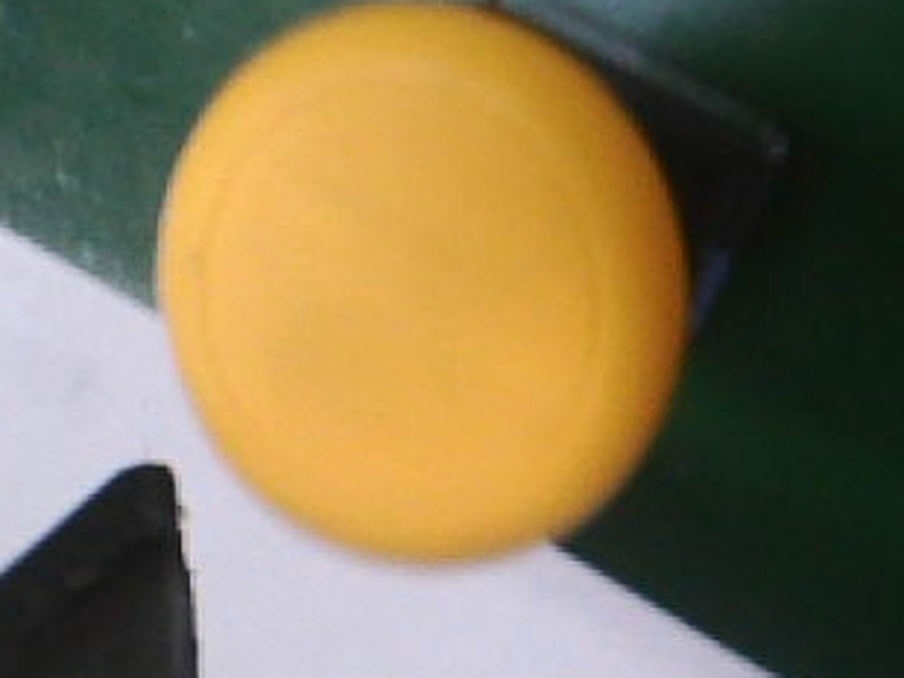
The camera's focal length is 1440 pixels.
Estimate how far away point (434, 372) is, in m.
0.111
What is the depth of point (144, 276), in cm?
18.6
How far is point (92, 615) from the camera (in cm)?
9.2
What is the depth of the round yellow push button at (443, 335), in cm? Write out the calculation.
Actual span ~ 4.4 cm
Edges: (336, 13), (514, 545)
Span in pixels = sqrt((514 - 336)**2 + (545 - 13)**2) = 561 px
Depth = focal length * actual span / span in pixels = 1440 * 4.4 / 561 = 11.3 cm
